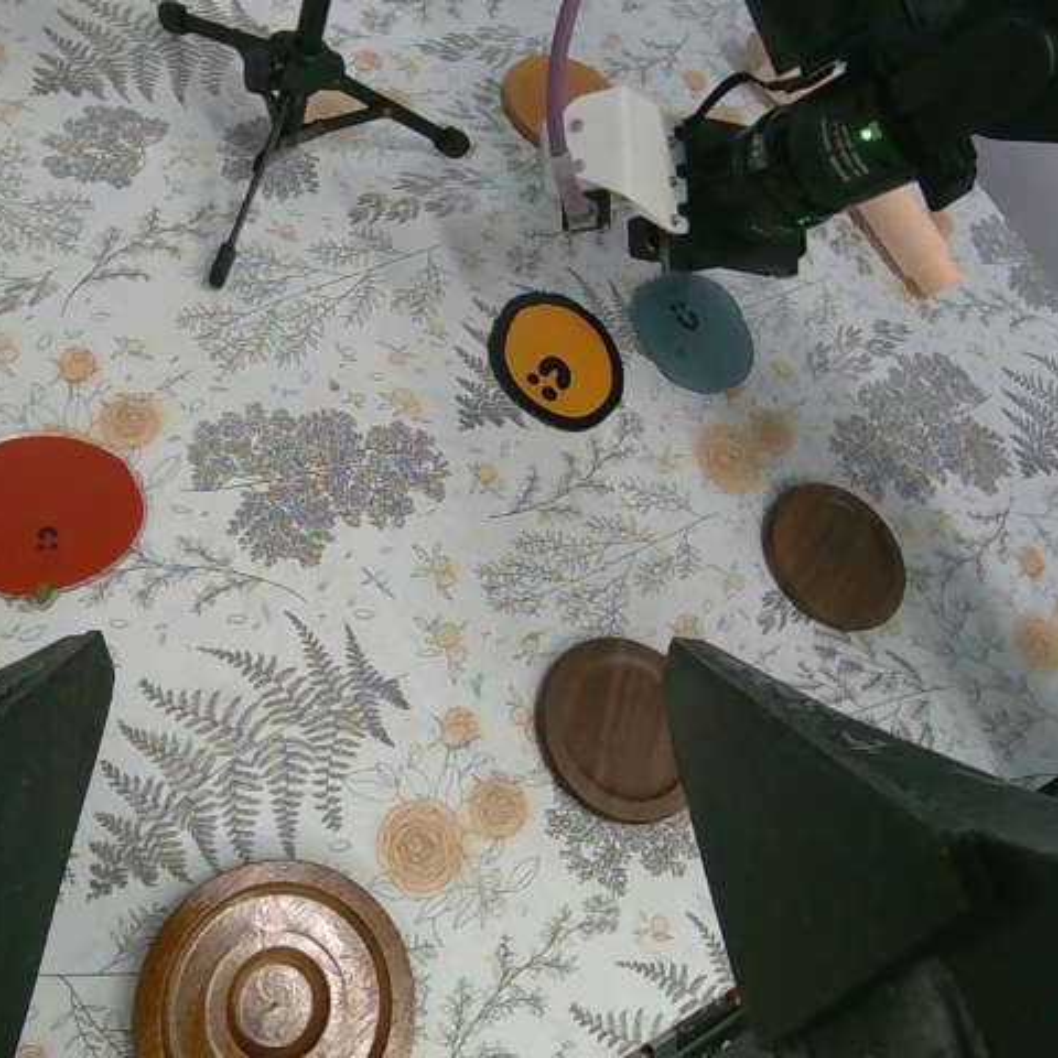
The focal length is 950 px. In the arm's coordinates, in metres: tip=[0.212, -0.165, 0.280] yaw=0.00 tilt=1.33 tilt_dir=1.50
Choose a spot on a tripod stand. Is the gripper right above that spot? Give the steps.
Tripod stand: pixel (292, 65)
Spot straight below the gripper: (208, 862)
Gap right in the picture ≈ 0.002 m
Gap up in the picture ≈ 0.383 m
Picture right, in the arm's axes = (cos(yaw), sin(yaw)) = (cos(0.00), sin(0.00)) = (1.000, 0.000)
Picture up, in the arm's axes = (-sin(yaw), cos(yaw)) = (0.000, 1.000)
Move = gap right × picture right + gap up × picture up = 0.002 × (1.000, 0.000) + 0.383 × (0.000, 1.000) = (0.002, 0.383) m
Target = tip + move = (0.212, -0.165) + (0.002, 0.383) = (0.214, 0.218) m
Length of the move = √(0.002² + 0.383²) = 0.383 m
Lined up (within 0.02 m)? 0.383 ≥ 0.02, so no
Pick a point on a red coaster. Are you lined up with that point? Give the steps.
Red coaster: pixel (38, 505)
Spot straight below the gripper: (208, 862)
Gap right in the picture ≈ -0.089 m
Gap up in the picture ≈ 0.149 m
Picture right, in the arm's axes = (cos(yaw), sin(yaw)) = (cos(0.00), sin(0.00)) = (1.000, 0.000)
Picture up, in the arm's axes = (-sin(yaw), cos(yaw)) = (0.000, 1.000)
Move = gap right × picture right + gap up × picture up = -0.089 × (1.000, 0.000) + 0.149 × (0.000, 1.000) = (-0.089, 0.149) m
Target = tip + move = (0.212, -0.165) + (-0.089, 0.149) = (0.123, -0.016) m
Length of the move = √((-0.089)² + 0.149²) = 0.174 m
Lined up (within 0.02 m)? 0.174 ≥ 0.02, so no
